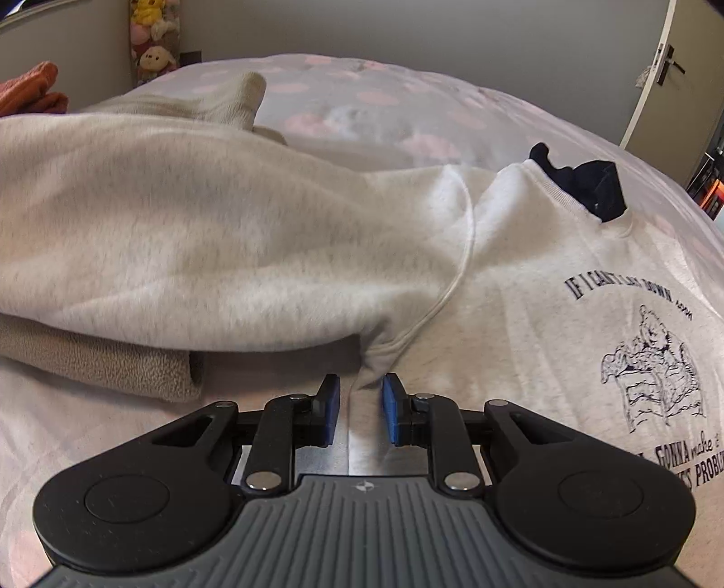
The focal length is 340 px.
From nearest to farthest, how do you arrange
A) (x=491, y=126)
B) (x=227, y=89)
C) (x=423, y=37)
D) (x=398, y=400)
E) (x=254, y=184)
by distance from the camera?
(x=398, y=400) → (x=254, y=184) → (x=227, y=89) → (x=491, y=126) → (x=423, y=37)

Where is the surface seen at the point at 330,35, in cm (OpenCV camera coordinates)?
(-15.3, -125.5, 123.7)

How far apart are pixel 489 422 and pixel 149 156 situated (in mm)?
189

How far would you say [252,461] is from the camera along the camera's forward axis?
0.222ft

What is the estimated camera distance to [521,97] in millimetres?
1302

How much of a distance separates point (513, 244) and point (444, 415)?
184mm

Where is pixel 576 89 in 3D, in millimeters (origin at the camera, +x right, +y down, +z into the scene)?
(1076, -1053, 1187)

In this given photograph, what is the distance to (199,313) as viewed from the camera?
12.5cm

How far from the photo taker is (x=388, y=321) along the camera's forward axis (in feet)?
0.504

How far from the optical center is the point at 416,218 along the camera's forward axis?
0.774ft

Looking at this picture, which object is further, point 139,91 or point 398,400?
point 139,91

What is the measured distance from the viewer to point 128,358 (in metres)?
0.123

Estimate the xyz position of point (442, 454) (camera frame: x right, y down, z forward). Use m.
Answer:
(0.019, 0.036, 0.071)

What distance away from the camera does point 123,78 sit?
1.120m

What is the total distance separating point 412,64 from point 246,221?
1.592 meters

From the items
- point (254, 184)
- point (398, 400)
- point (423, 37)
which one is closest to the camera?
point (398, 400)

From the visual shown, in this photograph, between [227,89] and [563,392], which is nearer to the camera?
[563,392]

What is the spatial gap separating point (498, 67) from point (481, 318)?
5.304ft

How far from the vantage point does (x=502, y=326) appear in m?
0.195

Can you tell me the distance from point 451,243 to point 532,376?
0.107 meters

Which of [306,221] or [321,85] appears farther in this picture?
[321,85]

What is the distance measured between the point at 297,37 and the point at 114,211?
65.77 inches

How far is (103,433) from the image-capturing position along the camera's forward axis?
12.5 centimetres
